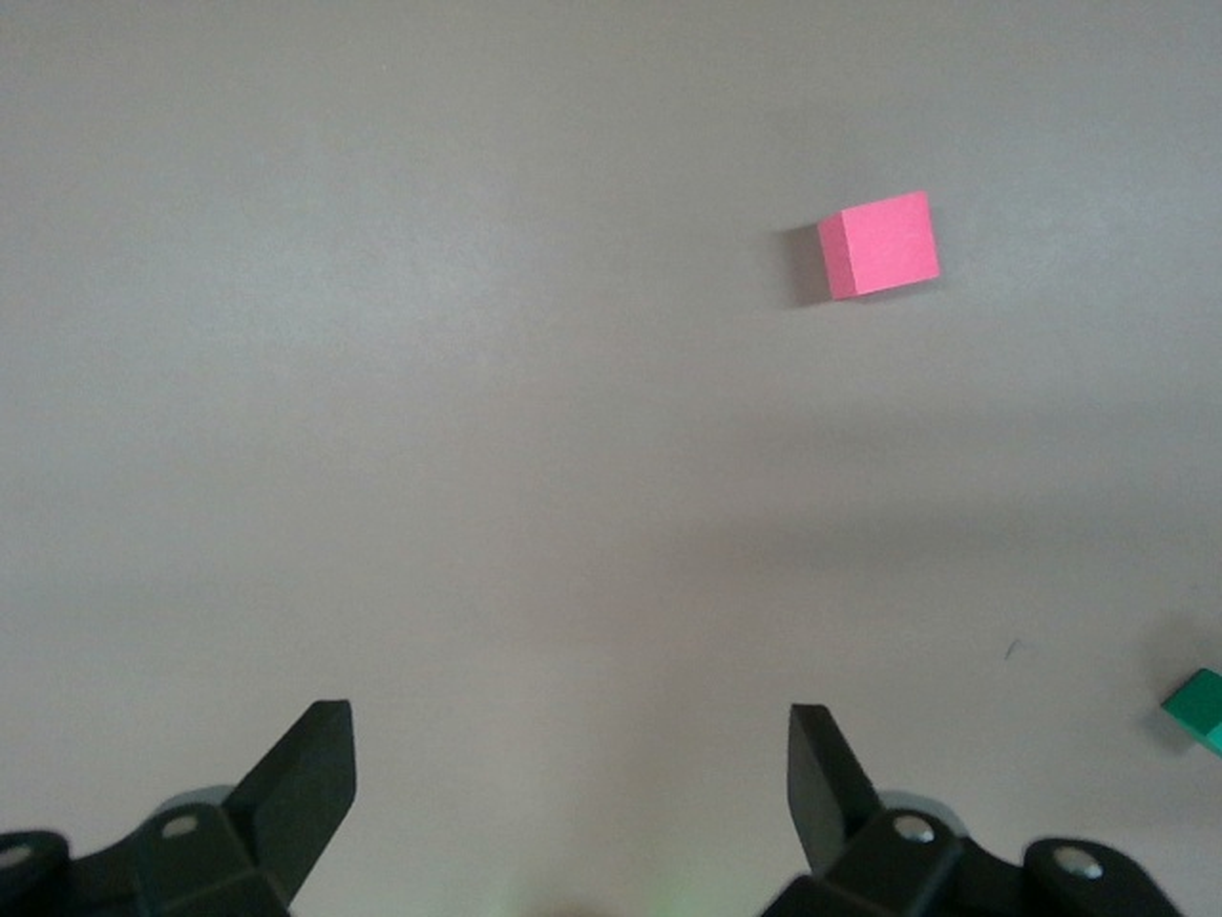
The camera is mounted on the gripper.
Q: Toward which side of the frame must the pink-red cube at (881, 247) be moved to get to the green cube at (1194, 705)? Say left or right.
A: right
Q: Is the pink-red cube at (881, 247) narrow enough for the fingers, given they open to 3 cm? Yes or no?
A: no
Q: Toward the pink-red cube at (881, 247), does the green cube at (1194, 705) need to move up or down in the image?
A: up
